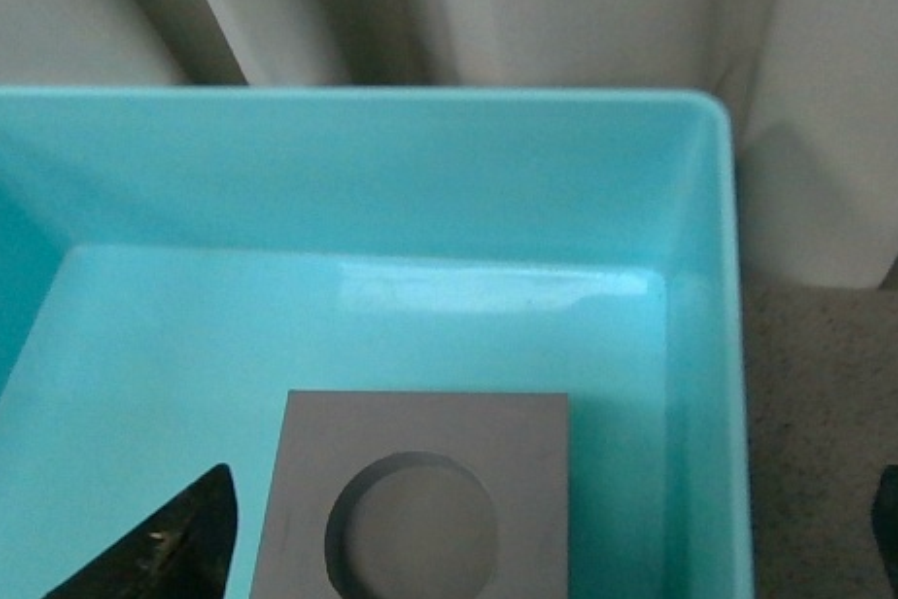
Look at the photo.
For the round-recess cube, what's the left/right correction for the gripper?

1.1 inches left

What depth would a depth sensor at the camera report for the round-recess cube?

8.9 inches

